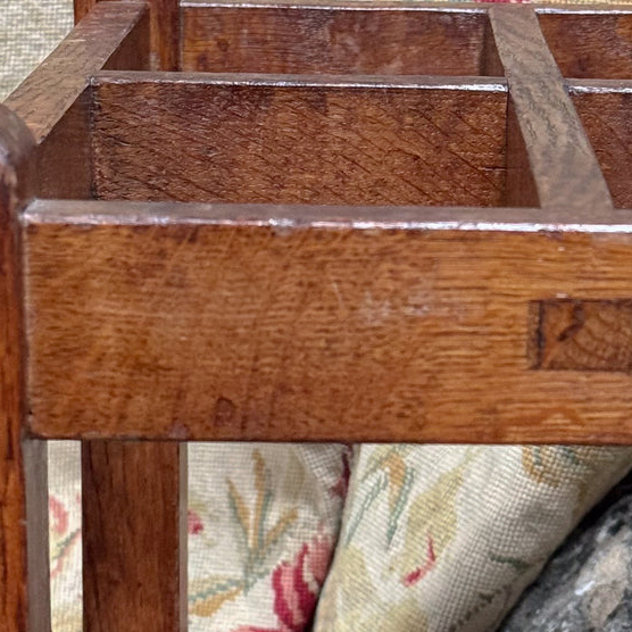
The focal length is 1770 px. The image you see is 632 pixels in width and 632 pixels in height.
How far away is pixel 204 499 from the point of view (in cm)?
110

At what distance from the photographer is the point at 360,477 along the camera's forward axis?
100cm

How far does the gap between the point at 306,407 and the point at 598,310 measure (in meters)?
0.08

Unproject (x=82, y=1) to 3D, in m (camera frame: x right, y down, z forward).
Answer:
(-0.10, -0.13, 0.75)

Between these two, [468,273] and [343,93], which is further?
[343,93]

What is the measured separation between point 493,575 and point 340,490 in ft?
0.57

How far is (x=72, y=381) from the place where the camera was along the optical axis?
1.45ft

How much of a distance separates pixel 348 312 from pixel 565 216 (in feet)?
0.19

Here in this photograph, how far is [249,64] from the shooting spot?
2.43 feet

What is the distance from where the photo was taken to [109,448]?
2.56 feet

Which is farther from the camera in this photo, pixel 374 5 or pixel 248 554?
pixel 248 554

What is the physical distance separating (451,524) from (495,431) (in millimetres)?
466

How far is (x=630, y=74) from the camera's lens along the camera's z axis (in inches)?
29.0

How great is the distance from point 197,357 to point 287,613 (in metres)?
0.63

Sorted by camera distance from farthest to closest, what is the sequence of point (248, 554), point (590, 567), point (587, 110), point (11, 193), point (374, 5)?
point (248, 554) > point (590, 567) > point (374, 5) > point (587, 110) > point (11, 193)

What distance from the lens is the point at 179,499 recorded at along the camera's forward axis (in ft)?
2.59

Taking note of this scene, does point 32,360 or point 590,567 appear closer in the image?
point 32,360

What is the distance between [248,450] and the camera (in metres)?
1.08

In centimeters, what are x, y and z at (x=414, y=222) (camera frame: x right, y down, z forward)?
(2, -2, 43)

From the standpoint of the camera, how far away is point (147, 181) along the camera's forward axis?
23.8 inches

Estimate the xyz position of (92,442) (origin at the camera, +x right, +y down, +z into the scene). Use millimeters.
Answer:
(-97, 56, 781)

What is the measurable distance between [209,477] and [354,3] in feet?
1.45

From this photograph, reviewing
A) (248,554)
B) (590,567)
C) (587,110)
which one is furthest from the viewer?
(248,554)
